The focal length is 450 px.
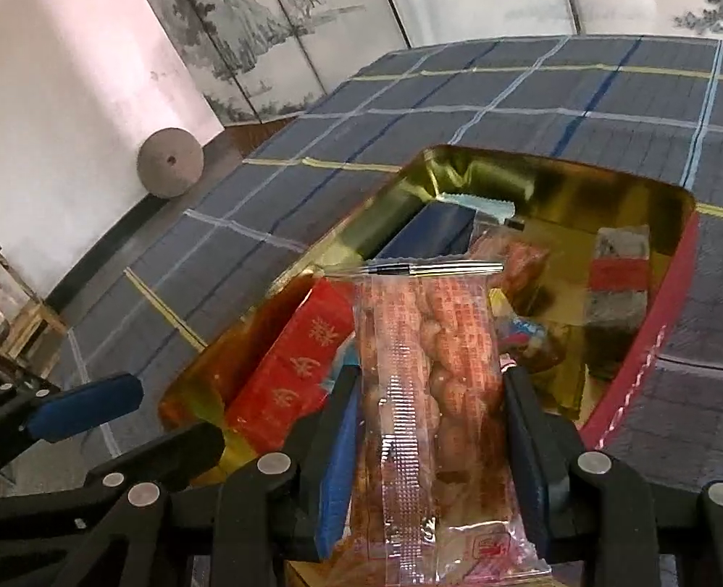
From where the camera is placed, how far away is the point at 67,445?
0.324m

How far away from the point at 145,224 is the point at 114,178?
1.279 feet

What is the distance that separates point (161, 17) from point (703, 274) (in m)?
2.403

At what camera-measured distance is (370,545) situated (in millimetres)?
97

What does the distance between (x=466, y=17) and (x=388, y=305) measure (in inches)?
45.81

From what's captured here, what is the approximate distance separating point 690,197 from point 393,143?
312 mm

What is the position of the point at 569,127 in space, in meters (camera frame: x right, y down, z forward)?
(0.168, -0.137, 0.319)

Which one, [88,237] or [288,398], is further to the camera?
[88,237]

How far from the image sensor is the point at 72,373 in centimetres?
40.3

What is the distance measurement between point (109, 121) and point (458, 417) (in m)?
3.139

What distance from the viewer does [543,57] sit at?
0.446m

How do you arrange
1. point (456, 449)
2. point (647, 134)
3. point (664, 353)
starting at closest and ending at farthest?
point (456, 449) < point (664, 353) < point (647, 134)

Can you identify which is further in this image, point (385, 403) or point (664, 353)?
point (664, 353)

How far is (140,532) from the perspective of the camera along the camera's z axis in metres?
0.062

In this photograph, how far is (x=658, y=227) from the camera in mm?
180

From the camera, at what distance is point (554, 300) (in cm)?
21.4

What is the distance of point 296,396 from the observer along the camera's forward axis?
222 mm

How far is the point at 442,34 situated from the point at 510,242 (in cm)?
110.8

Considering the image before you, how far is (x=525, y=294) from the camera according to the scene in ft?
0.690

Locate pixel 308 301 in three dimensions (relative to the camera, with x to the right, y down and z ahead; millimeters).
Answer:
(-29, 4, 243)

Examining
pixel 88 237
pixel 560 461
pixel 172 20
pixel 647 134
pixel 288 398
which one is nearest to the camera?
pixel 560 461

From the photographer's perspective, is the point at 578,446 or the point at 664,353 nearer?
the point at 578,446

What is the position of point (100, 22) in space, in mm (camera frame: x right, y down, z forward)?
(-1814, -1699, 2166)
